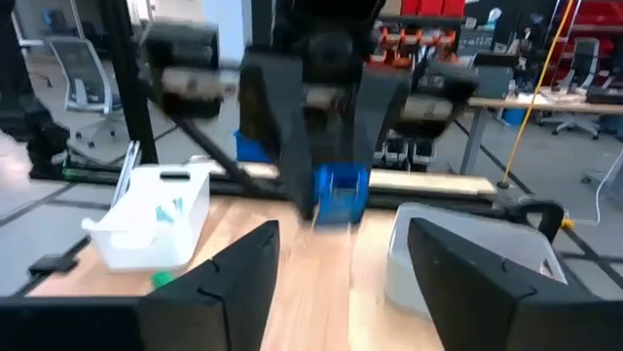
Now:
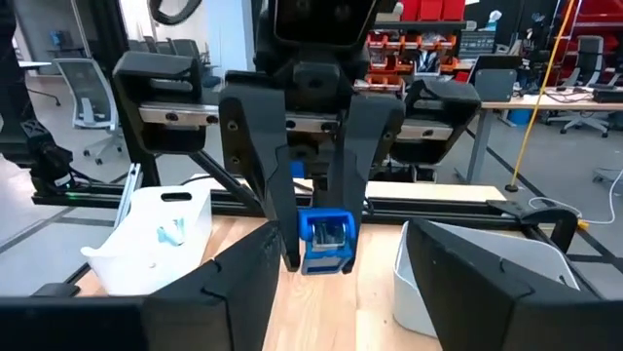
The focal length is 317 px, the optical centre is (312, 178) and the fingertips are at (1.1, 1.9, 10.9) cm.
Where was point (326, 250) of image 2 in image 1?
[339, 205]
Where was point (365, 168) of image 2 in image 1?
[373, 137]
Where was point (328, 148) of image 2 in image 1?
[336, 122]
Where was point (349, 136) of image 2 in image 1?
[360, 107]
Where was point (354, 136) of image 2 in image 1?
[364, 108]
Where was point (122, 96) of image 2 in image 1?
[143, 65]
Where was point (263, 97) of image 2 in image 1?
[282, 66]
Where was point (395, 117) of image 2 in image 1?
[402, 91]
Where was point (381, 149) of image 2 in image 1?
[388, 120]
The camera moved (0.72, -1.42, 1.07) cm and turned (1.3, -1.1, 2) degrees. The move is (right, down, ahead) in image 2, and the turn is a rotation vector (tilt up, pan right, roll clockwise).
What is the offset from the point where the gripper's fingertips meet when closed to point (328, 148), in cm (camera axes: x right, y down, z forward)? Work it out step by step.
Same point in image 1: (336, 122)
Lens distortion: small
With the camera's turn undone = (336, 122) rotated by (-1.3, 1.1, -2) degrees = (340, 128)
Parallax in y = 128 - 148 = -20 px
Pixels from centre = 128 - 178 = -50 px
Depth = (focal length × move down - pixels from centre × move ahead) / parallax = (317 × (-1.42) - (-50) × 1.07) / (-20) = (-450.14 - (-53.5)) / (-20) = -396.64 / (-20) = 19.8 cm
Right of the camera = (x - centre x) × depth / focal length = (328 - 312) × 19.8 / 317 = 1.0 cm
Down from the camera = (y - centre y) × depth / focal length = (148 - 178) × 19.8 / 317 = -1.9 cm
From the fingertips = (right, down, depth) - fingertips = (1.0, -1.9, 19.8) - (1.1, 1.9, 10.9) = (-0.1, -3.8, 8.9) cm
If I closed now, would that point be between the fingertips? no
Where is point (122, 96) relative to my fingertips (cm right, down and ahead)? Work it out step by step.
Same point in image 1: (143, 65)
Lens distortion: small
With the camera's turn undone = (143, 65) rotated by (-1.3, 1.1, -2) degrees = (148, 80)
Parallax in x = 148 - 122 = 26 px
Pixels from centre = 148 - 312 = -164 px
Depth = (focal length × move right - pixels from centre × move ahead) / parallax = (317 × 0.72 - (-164) × 1.07) / 26 = (228.24 - (-175.48)) / 26 = 403.72 / 26 = 15.5 cm
Right of the camera = (x - centre x) × depth / focal length = (122 - 312) × 15.5 / 317 = -9.3 cm
Down from the camera = (y - centre y) × depth / focal length = (96 - 178) × 15.5 / 317 = -4.0 cm
From the fingertips = (right, down, depth) - fingertips = (-9.3, -4.0, 15.5) - (1.1, 1.9, 10.9) = (-10.4, -5.9, 4.6) cm
If I closed now, would that point be between the fingertips? no
